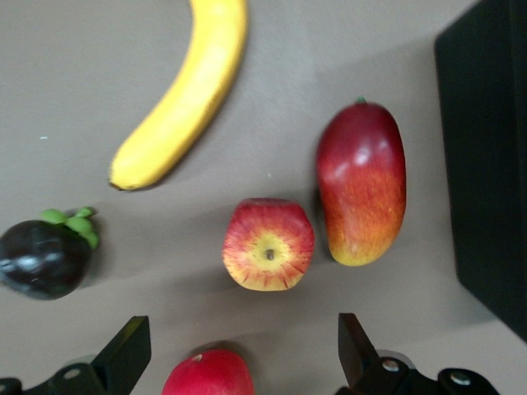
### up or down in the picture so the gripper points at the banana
up

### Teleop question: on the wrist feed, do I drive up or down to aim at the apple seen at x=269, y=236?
up

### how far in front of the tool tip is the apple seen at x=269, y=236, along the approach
48 mm

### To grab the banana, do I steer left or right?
left

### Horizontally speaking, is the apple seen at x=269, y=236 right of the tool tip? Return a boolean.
true

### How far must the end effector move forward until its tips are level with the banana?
66 mm

